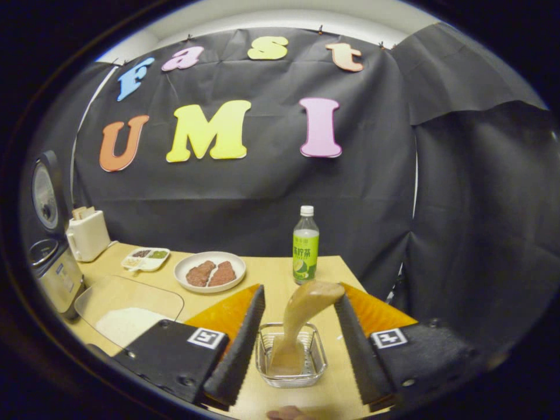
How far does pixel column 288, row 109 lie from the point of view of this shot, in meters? 0.672 meters.
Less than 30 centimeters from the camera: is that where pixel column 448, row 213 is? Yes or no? No.
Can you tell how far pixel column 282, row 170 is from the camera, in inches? 27.6 inches.
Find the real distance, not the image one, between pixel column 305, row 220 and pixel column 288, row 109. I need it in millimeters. 557 millimeters.
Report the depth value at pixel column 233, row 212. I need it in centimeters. 72.5 centimeters.
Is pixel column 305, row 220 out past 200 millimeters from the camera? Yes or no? Yes.
